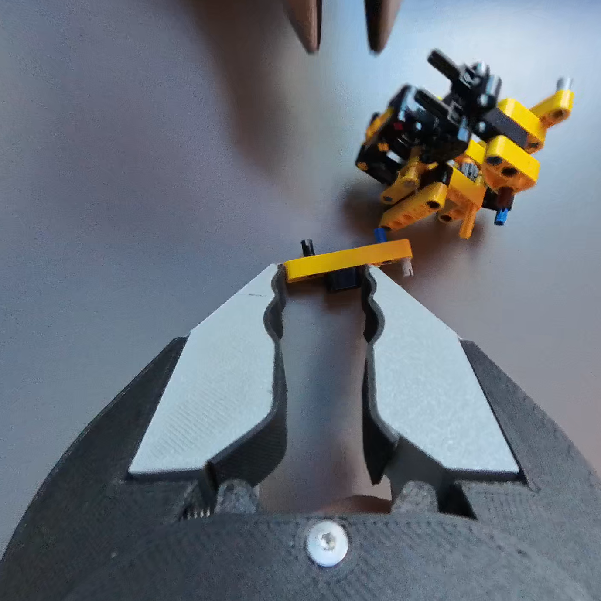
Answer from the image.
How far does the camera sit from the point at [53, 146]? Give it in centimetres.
16.7 cm.

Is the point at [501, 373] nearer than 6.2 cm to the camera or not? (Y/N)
N.

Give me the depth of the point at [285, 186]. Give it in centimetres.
16.7 cm.

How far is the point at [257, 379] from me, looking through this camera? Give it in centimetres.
8.2 cm.

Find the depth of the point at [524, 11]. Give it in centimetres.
19.4 cm.

